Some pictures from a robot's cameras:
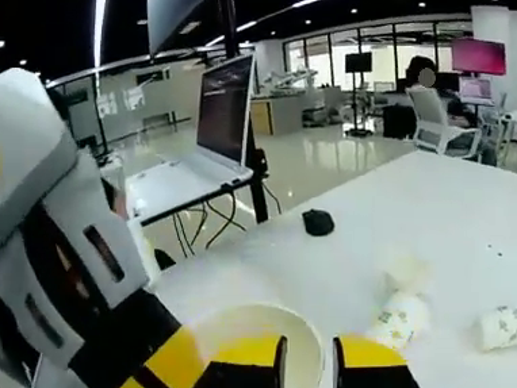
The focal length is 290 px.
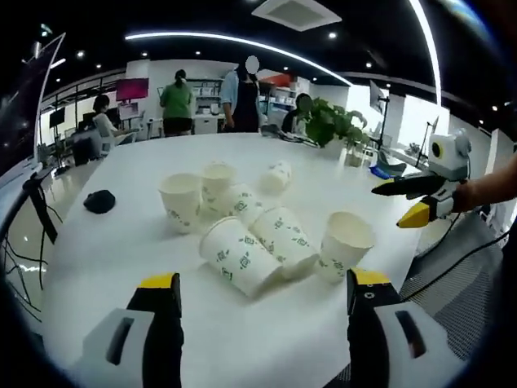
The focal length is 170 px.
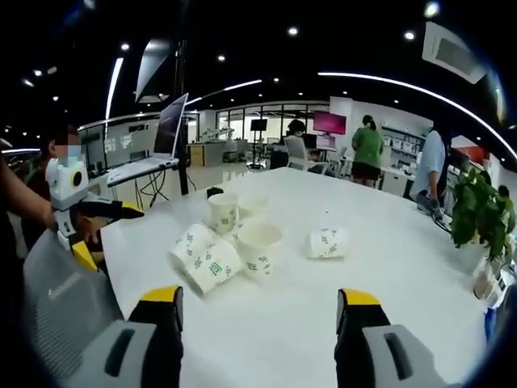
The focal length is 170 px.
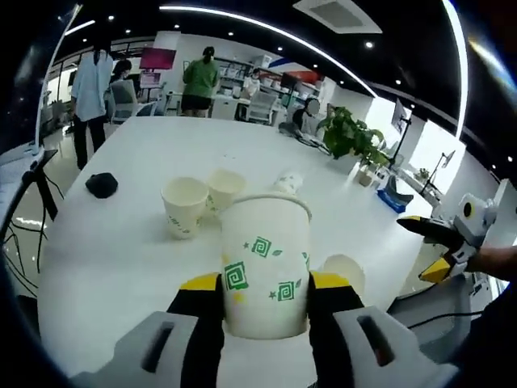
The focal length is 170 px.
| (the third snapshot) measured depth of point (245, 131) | 18ft. |
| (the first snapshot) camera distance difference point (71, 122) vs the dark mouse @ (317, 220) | 15ft. |
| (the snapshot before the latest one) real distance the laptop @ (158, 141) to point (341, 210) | 3ft. |
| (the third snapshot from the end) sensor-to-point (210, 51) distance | 11ft. |
